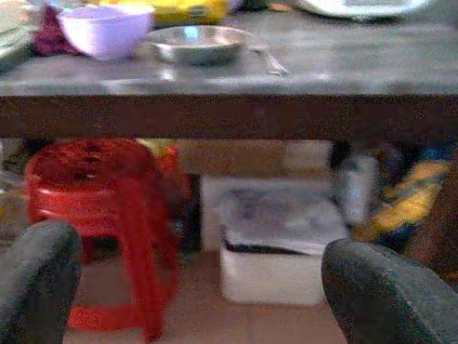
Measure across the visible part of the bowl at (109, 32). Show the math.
Actual size ≈ 12.1 cm
Edge pixels: (65, 35), (147, 31)
Apparent size = sqrt((147 - 65)^2 + (35 - 31)^2) = 82 px
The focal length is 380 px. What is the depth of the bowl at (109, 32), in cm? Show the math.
Distance = focal length * actual size / apparent size = 380 * 12.1 / 82 = 56.1 cm
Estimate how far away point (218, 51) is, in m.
0.520
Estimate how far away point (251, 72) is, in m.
0.504
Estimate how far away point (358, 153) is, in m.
1.075
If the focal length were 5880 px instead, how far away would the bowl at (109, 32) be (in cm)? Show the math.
Distance = focal length * actual size / apparent size = 5880 * 12.1 / 82 = 867.7 cm
